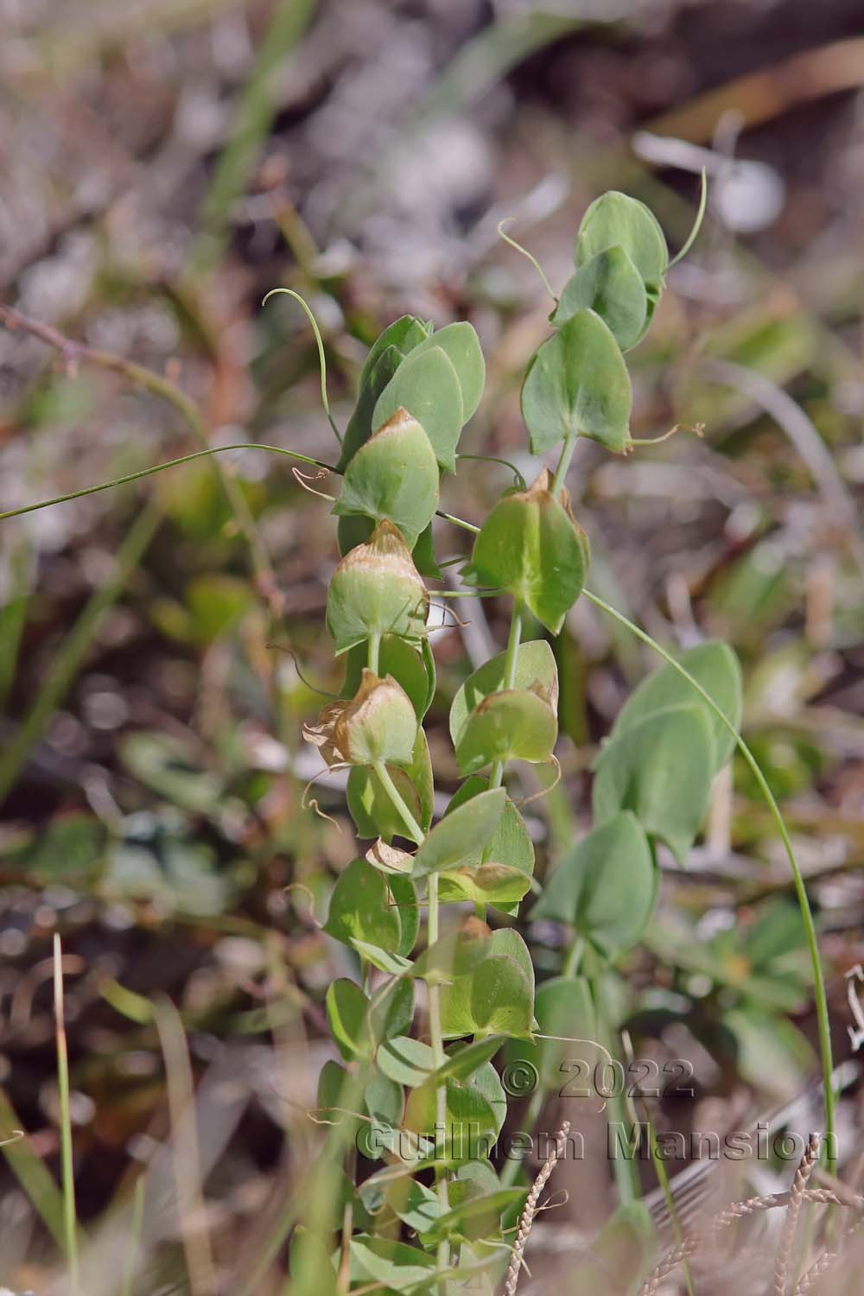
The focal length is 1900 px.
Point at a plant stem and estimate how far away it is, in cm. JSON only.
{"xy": [789, 854], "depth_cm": 25.9}
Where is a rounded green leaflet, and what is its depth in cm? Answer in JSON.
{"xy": [659, 775], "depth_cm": 30.0}
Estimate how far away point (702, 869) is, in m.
0.385
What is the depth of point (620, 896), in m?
0.296
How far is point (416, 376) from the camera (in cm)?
24.6
